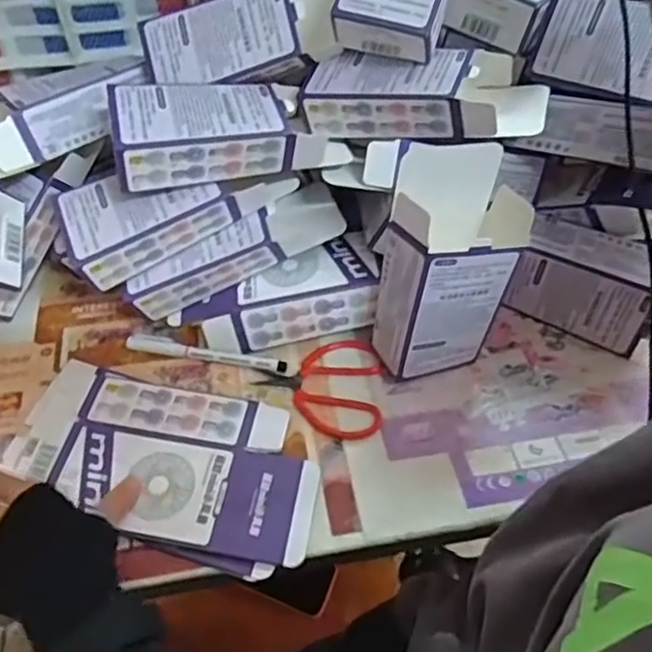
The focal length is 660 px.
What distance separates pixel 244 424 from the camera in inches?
20.60

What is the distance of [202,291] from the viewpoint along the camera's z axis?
0.561 m

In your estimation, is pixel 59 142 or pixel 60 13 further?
pixel 60 13

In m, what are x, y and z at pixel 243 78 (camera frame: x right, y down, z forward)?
(-0.068, -0.204, 0.527)

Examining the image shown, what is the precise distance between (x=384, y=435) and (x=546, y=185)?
0.285 meters

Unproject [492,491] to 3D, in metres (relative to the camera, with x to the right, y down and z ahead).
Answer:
(0.121, 0.120, 0.500)

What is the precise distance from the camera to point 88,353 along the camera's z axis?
0.572 metres

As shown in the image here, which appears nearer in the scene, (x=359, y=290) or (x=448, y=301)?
(x=448, y=301)

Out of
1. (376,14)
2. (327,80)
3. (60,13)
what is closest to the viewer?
(376,14)

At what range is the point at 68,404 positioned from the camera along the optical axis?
0.527m

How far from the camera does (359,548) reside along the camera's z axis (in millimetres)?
476

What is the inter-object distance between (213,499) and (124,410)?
0.106m

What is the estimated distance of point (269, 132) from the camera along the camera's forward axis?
0.487m

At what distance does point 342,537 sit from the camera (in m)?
0.478

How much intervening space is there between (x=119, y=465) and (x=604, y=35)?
50.8 cm

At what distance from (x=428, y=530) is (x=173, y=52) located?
42.7 centimetres

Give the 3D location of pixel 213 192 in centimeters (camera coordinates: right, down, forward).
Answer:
(-8.9, -10.6, 51.4)

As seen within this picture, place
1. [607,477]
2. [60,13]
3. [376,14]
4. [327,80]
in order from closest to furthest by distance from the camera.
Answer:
[607,477] → [376,14] → [327,80] → [60,13]

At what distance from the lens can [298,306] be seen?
556mm

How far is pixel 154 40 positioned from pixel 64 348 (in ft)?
0.913

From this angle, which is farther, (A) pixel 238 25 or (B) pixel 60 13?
(B) pixel 60 13

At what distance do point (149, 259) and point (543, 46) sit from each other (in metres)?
0.371

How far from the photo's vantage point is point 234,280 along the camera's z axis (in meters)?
0.564
